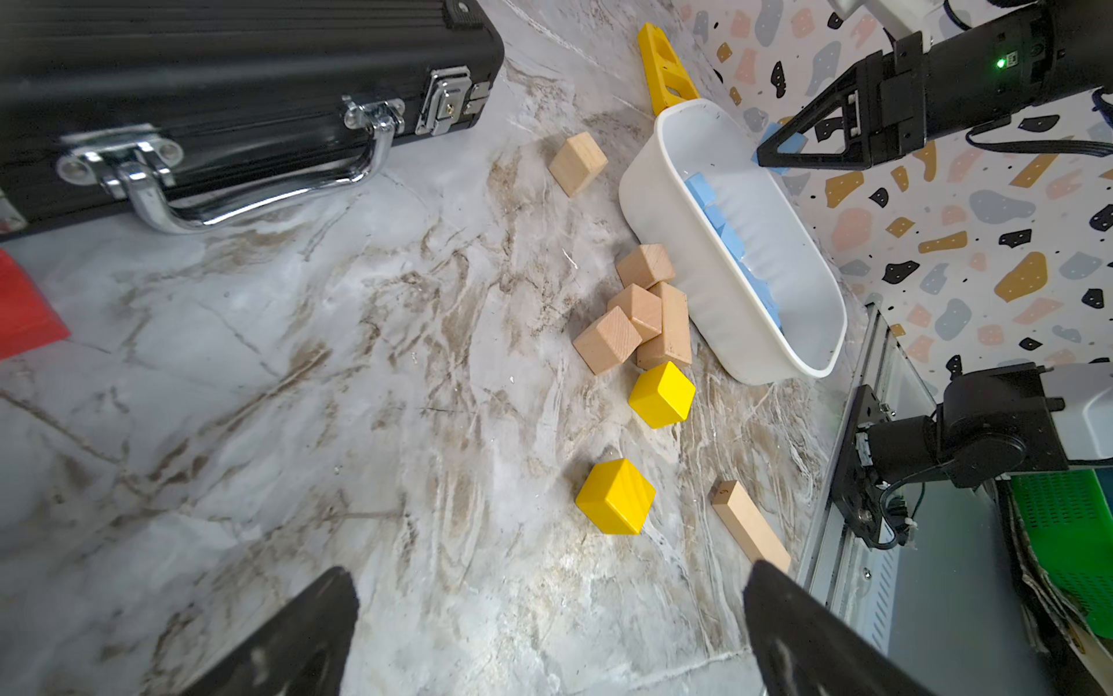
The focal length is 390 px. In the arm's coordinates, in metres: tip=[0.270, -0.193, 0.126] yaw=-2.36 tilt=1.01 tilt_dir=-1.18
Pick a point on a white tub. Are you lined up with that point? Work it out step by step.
White tub: at (697, 141)
Where the gripper would land if lowered straight down: (427, 570)
Gap right in the picture ≈ 0.214 m
Gap up in the picture ≈ 0.359 m
Picture right, in the arm's axes = (cos(yaw), sin(yaw)) = (cos(-2.36), sin(-2.36)) = (-0.710, -0.704)
Picture up, in the arm's axes = (-sin(yaw), cos(yaw)) = (0.704, -0.710)
Move = gap right × picture right + gap up × picture up = 0.214 × (-0.710, -0.704) + 0.359 × (0.704, -0.710) = (0.101, -0.406) m
Goal = tip + move = (0.270, -0.193) + (0.101, -0.406) = (0.371, -0.599) m
Distance to move = √(0.101² + (-0.406)²) = 0.418 m
Lined up (within 0.02 m)? 0.418 ≥ 0.02, so no
